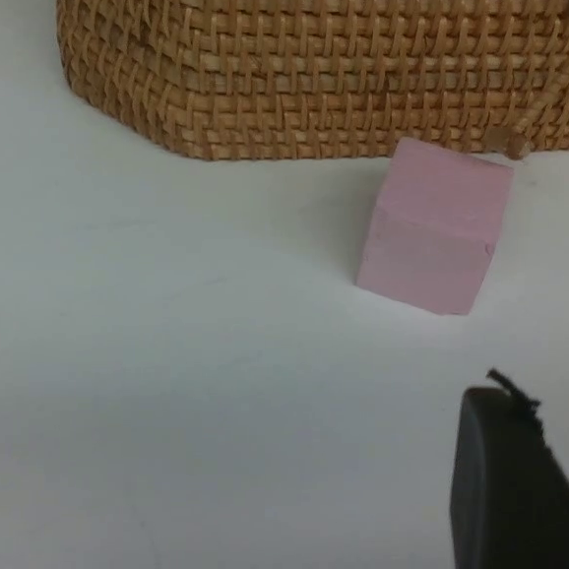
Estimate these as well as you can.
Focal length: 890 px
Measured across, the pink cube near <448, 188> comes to 3.4 centimetres.
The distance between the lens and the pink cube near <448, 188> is 25.2 centimetres.
